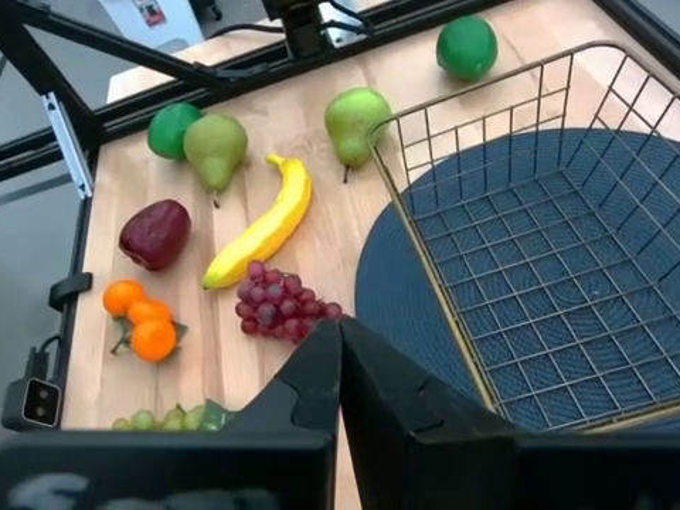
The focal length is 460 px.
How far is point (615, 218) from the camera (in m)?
0.418
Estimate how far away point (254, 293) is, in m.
0.429
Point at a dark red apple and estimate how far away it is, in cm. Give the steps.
Pixel: (157, 227)
Opposite edges: (132, 259), (183, 208)
Size in the image = √((183 - 132)² + (259 - 208)²) = 72 px
Physical size ≈ 8.1 cm
Distance = focal length · physical size / size in the image = 460 · 8.1 / 72 = 51.8 cm
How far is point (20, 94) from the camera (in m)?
2.733
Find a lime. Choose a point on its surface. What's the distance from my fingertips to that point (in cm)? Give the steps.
Where the fingertips would meet: pixel (335, 336), depth ≈ 10.9 cm
Lime: pixel (466, 41), depth ≈ 52.6 cm
Forward = object depth - fingertip depth = 52.6 - 10.9 = 41.7 cm
Right of the fingertips ≈ 19.3 cm
Down from the fingertips ≈ -26.9 cm
Straight-line distance = √(forward² + right² + down²) = √(41.7² + 19.3² + (-26.9)²) = 53.2 cm
